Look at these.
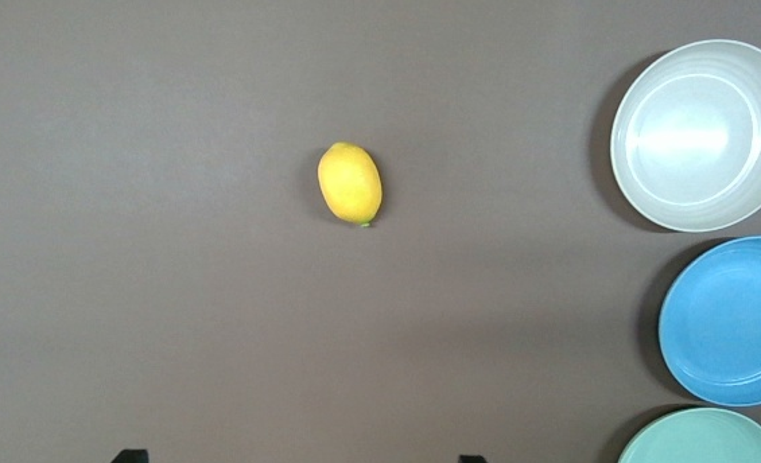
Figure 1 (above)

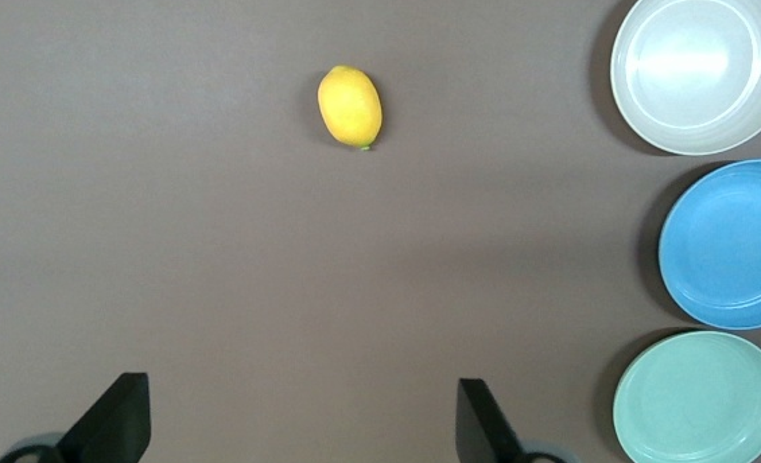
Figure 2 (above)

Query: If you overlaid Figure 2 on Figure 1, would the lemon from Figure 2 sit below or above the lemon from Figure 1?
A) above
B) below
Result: A
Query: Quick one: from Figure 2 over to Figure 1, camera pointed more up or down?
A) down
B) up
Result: B
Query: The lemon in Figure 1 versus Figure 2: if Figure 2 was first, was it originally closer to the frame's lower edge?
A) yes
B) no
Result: B
